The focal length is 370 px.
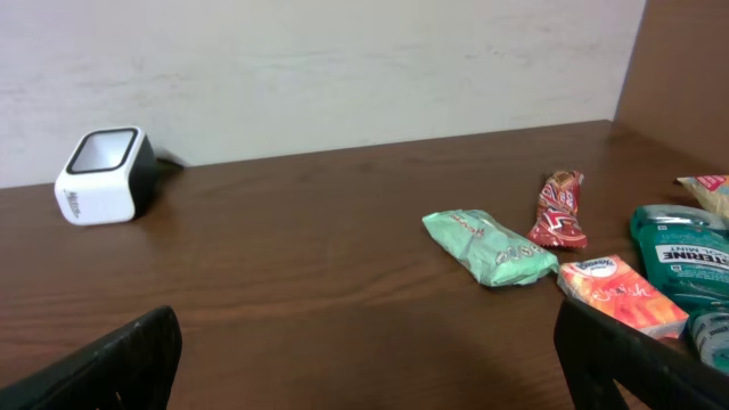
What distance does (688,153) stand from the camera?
20.26 inches

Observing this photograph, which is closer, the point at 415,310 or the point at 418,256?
the point at 415,310

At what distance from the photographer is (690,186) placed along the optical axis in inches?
15.05

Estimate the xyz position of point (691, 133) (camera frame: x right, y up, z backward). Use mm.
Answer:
(462, 97, -512)

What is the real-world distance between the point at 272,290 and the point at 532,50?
0.503m

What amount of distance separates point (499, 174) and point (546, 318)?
242 mm

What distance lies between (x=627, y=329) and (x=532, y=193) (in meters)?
0.408

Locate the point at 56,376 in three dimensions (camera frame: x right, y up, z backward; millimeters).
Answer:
(-51, -29, -61)

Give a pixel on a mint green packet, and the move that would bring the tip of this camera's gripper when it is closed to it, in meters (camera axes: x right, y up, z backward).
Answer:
(490, 247), offset (0.115, -0.004, -0.233)

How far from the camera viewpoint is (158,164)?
1.900 feet

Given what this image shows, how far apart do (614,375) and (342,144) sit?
542 millimetres

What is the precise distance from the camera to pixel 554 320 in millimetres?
290

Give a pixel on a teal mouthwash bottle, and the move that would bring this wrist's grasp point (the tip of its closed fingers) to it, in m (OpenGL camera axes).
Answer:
[687, 253], offset (0.267, -0.006, -0.205)

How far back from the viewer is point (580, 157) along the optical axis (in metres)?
0.519

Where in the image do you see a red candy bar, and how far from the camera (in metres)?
(559, 210), 0.376 metres

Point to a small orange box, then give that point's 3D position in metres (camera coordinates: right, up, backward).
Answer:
(621,295), at (0.197, -0.070, -0.278)

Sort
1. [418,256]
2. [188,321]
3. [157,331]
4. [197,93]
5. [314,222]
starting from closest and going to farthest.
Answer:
[157,331] → [188,321] → [418,256] → [314,222] → [197,93]

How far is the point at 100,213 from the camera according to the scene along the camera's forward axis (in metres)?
0.440

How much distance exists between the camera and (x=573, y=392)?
88 mm

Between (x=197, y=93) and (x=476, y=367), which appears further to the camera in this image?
(x=197, y=93)

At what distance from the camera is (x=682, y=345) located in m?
0.259
